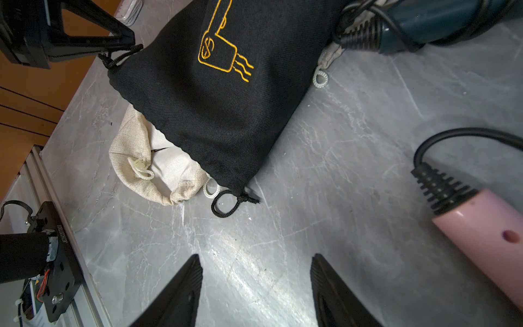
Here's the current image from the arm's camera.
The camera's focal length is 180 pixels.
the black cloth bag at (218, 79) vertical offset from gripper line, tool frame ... 7.5cm up
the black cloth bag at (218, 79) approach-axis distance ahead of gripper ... 10.6cm
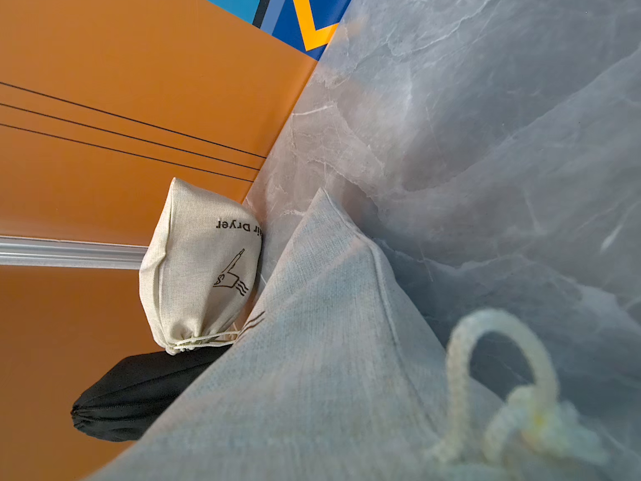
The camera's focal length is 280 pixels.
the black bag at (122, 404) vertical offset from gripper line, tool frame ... 23.8cm down
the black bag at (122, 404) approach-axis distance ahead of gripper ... 15.3cm
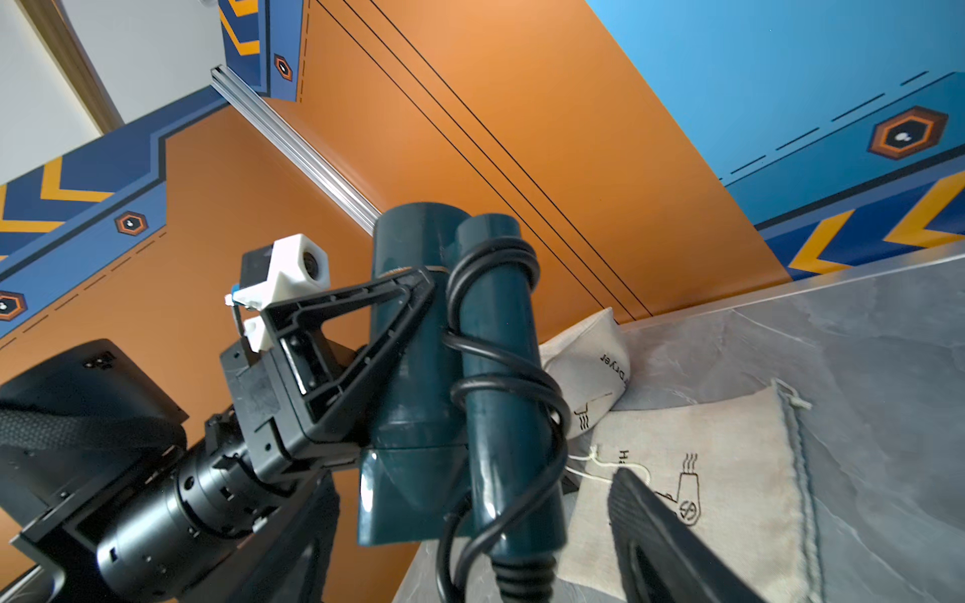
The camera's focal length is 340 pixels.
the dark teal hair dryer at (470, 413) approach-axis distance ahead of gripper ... 3.0cm
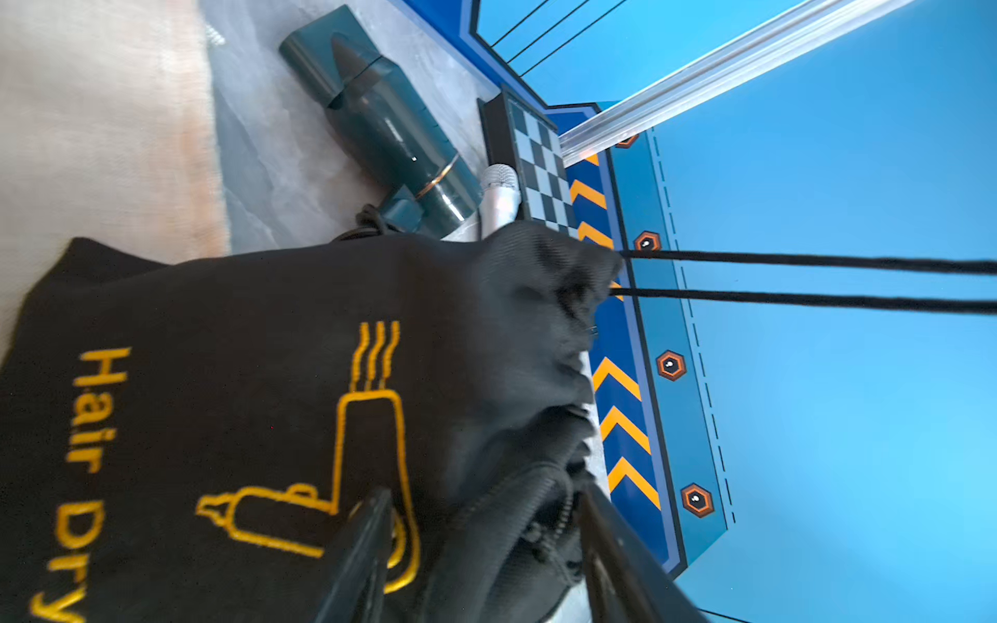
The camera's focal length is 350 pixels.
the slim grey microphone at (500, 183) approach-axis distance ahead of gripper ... 33.2cm
